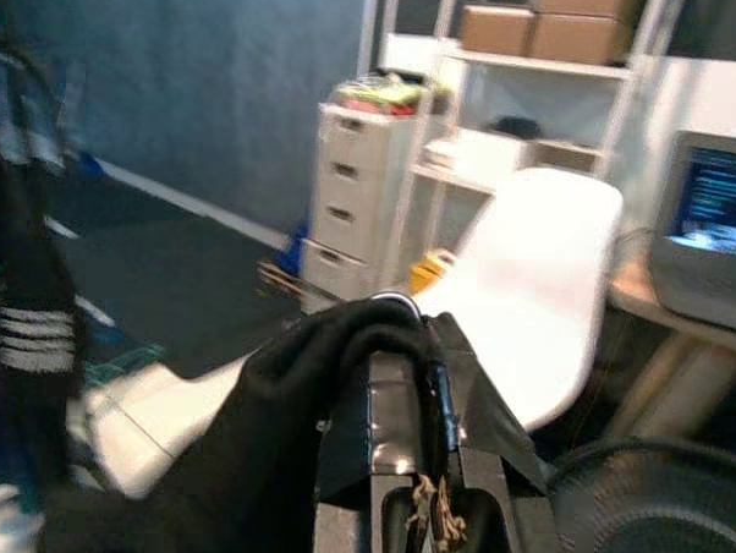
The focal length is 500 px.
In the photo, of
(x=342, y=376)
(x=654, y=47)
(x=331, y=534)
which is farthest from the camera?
(x=654, y=47)

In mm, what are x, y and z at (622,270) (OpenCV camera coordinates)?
(399, -8, 770)

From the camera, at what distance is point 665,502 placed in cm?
53.5

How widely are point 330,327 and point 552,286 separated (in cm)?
89.5

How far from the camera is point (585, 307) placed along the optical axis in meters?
0.868

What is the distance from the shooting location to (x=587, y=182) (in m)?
0.923

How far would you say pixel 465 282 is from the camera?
104.0 cm

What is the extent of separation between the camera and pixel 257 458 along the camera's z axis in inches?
3.82

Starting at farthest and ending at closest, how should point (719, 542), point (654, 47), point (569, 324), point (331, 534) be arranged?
point (654, 47) > point (569, 324) > point (719, 542) > point (331, 534)

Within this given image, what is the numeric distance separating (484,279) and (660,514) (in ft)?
1.807

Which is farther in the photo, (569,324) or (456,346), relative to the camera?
(569,324)

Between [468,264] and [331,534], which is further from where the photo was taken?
[468,264]

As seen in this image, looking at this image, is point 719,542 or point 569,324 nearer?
point 719,542

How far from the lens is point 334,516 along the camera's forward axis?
6.4cm

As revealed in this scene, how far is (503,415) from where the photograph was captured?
75mm

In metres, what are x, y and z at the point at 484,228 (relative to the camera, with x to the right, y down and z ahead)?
(0.248, -0.102, 1.045)

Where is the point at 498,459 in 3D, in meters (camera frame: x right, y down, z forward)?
(0.018, 0.025, 0.067)

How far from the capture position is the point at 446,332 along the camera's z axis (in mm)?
91

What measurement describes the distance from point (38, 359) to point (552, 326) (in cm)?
80.7

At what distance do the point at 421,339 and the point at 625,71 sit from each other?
4.508 ft

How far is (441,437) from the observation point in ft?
0.228

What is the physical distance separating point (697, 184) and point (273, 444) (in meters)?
0.873

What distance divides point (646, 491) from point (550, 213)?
0.546 metres
